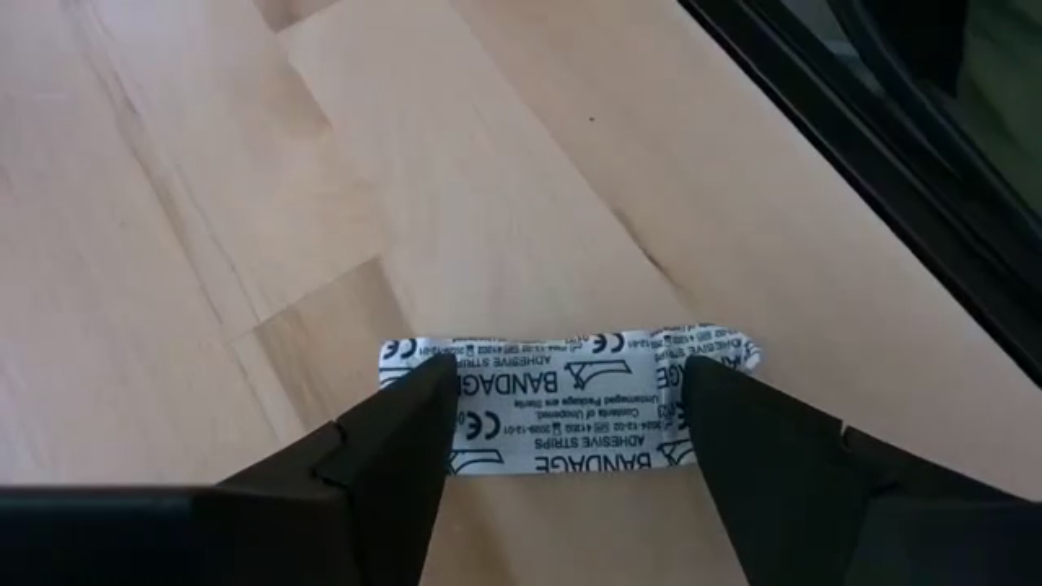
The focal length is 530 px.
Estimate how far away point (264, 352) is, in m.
0.095
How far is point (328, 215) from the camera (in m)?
0.102
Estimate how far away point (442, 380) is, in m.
0.081
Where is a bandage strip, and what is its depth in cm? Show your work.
Pixel: (562, 399)
Edge pixels: (567, 338), (574, 470)
Apparent size = sqrt((574 - 567)**2 + (470 - 338)**2) = 132 px
True size ~ 2.2 cm
Distance from the camera = focal length * true size / apparent size = 530 * 2.2 / 132 = 8.8 cm
